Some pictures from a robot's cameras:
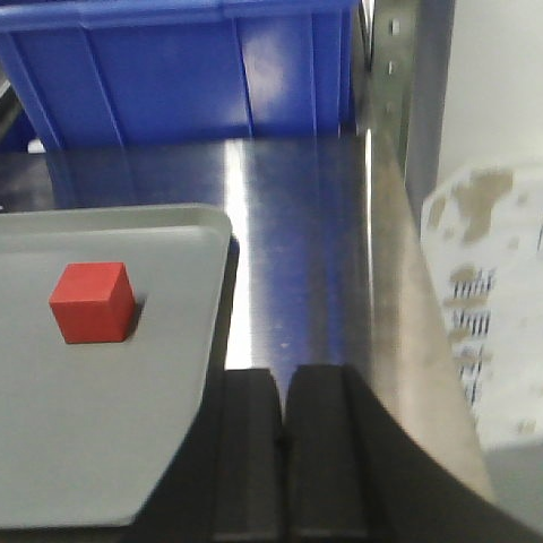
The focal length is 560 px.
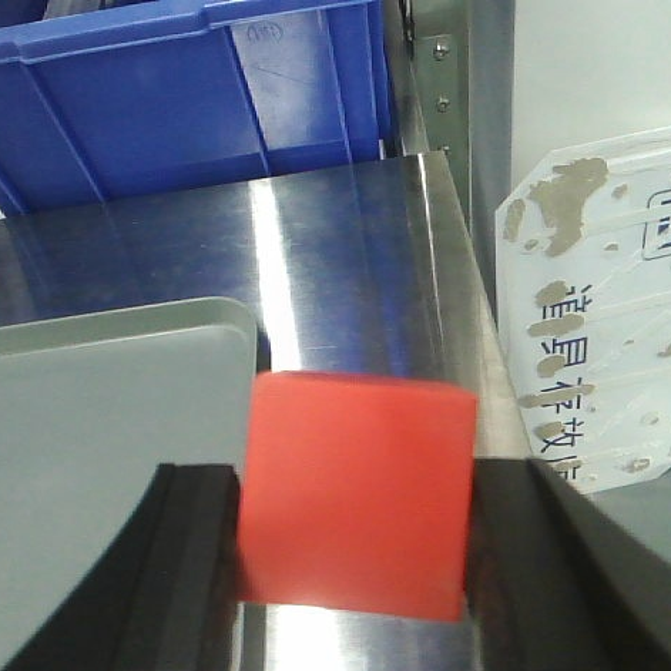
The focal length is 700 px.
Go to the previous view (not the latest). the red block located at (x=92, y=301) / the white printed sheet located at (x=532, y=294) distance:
79.8 cm
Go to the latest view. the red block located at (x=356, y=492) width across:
3.3 cm
